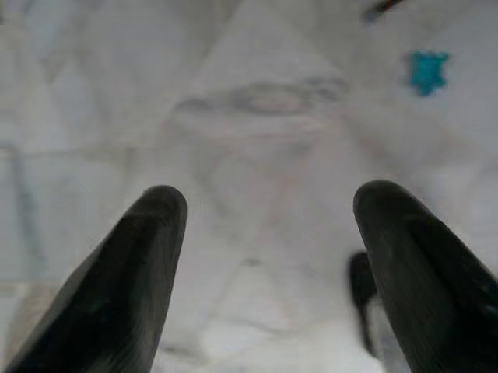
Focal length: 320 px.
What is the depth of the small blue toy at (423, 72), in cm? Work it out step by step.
True span ≈ 6.1 cm
Edges: (410, 72), (442, 74)
Span in pixels = √((442 − 410)² + (74 − 72)²) = 32 px
Depth = focal length × true span ÷ span in pixels = 320 × 6.1 ÷ 32 = 61.0 cm
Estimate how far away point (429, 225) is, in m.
0.070
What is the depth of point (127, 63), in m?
0.764
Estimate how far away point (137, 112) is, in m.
0.747
